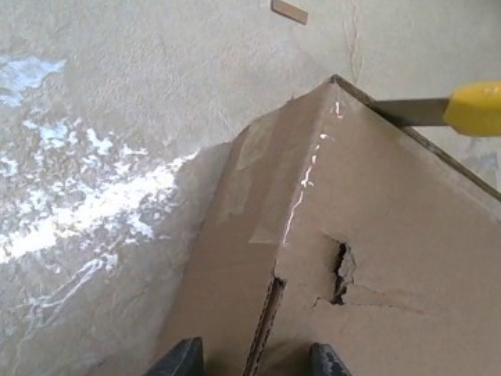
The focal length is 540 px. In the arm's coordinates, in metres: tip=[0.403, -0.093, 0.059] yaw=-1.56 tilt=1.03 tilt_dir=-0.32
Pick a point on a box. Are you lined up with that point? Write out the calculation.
Box: at (347, 237)
Where the gripper would land, going straight down: (253, 353)
Error right in the picture: about 0.024 m
Error up in the picture: about 0.033 m
Picture right, in the arm's axes = (cos(yaw), sin(yaw)) = (cos(-1.56), sin(-1.56)) = (0.011, -1.000)
Picture up, in the arm's axes = (-sin(yaw), cos(yaw)) = (1.000, 0.011)
Move = error right * picture right + error up * picture up = 0.024 * (0.011, -1.000) + 0.033 * (1.000, 0.011) = (0.033, -0.024) m
Goal = tip + move = (0.403, -0.093) + (0.033, -0.024) = (0.436, -0.117) m
Length of the move = sqrt(0.033^2 + (-0.024)^2) = 0.041 m
Lined up (within 0.02 m)? 0.041 >= 0.02, so no
